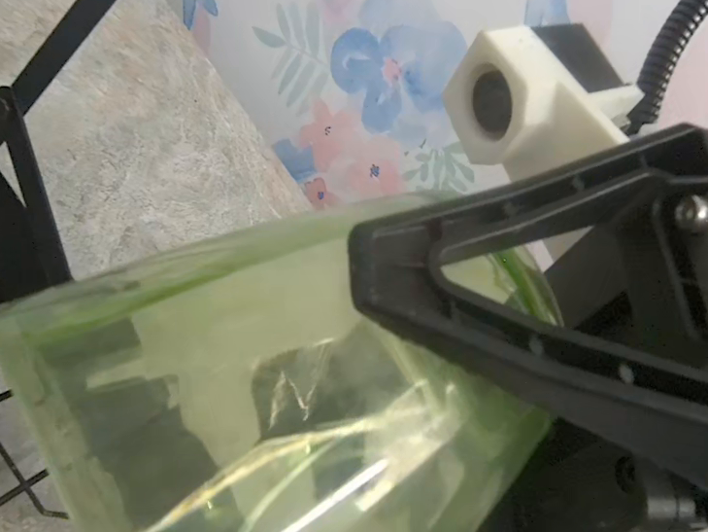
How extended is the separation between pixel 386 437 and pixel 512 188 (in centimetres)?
4.9

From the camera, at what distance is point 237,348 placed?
0.332 ft

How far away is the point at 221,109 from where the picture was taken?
0.645 meters

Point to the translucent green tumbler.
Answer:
(260, 456)

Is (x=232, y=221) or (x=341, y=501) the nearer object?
(x=341, y=501)

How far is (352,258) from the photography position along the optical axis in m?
0.109

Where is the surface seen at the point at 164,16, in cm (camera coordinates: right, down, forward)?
(-18.9, -23.8, 67.6)

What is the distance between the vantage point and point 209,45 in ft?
2.467

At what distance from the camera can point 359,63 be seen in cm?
68.3

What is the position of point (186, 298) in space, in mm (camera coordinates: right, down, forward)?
(-25, 4, 102)

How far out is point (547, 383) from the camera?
4.19 inches

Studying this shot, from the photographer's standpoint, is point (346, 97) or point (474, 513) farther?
point (346, 97)

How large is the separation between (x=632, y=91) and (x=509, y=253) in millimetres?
100

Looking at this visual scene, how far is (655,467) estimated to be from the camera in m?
0.140

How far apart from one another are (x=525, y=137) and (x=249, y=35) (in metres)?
0.597

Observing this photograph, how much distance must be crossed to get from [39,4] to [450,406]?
21.12 inches

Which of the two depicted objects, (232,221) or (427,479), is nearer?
(427,479)

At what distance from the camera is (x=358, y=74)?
685mm
